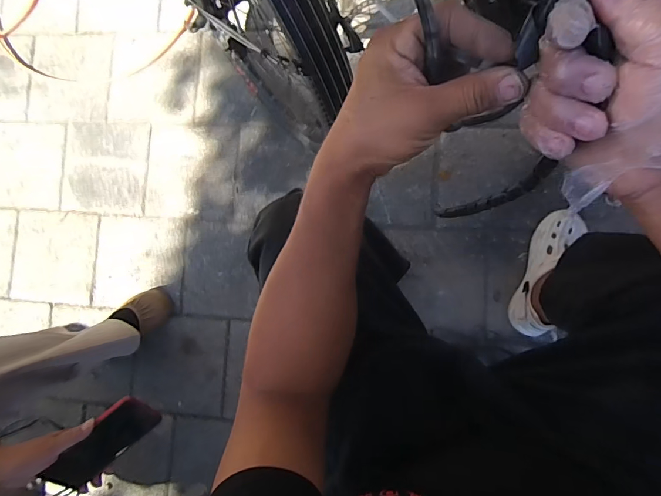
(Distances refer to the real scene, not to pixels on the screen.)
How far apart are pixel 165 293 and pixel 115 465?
432mm

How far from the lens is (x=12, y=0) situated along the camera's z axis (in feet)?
3.681

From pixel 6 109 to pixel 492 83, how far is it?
1.288m

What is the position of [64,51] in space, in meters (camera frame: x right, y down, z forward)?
(-0.724, -0.534, 1.070)

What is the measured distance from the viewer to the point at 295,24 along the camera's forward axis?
0.426m

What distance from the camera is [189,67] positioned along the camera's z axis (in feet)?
3.266

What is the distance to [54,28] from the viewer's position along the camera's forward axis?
1080 mm

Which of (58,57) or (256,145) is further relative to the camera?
(58,57)

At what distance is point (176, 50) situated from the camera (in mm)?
1004

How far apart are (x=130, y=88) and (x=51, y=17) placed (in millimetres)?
341

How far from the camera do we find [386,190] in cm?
90.0

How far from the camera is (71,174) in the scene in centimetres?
98.5

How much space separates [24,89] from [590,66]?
1332 millimetres

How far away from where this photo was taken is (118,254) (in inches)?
37.24

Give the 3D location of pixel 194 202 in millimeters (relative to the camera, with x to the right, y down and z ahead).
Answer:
(-333, -110, 949)

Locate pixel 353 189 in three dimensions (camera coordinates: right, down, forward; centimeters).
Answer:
(1.8, -4.5, 30.4)

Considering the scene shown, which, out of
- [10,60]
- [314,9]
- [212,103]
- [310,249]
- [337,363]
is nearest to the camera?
[310,249]

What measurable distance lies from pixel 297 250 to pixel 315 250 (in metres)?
0.015

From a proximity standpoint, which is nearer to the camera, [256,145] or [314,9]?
[314,9]

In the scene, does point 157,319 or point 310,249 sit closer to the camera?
point 310,249

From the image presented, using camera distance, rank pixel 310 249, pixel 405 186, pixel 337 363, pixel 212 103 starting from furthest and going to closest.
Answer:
1. pixel 212 103
2. pixel 405 186
3. pixel 337 363
4. pixel 310 249

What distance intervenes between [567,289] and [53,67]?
4.401 ft

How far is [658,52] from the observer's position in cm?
19.3
